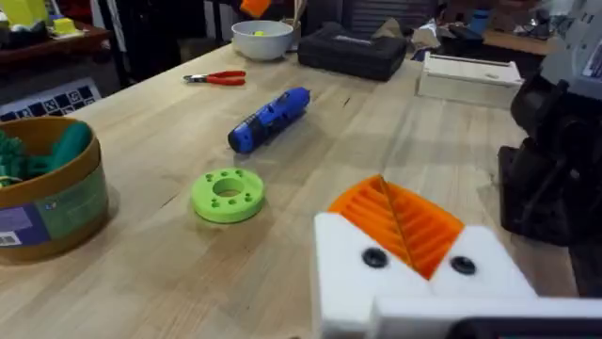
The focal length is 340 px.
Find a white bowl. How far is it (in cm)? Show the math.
Position in the image: (261, 47)
Edge pixels: (233, 40), (292, 40)
Size in pixels = 292 - 233 = 59 px
Physical size ≈ 14.2 cm
Depth = focal length * physical size / size in pixels = 340 * 14.2 / 59 = 81.8 cm
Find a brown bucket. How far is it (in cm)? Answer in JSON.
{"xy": [55, 205], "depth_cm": 32.0}
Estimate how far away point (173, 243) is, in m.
0.374
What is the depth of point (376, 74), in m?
0.775
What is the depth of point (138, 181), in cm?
46.0
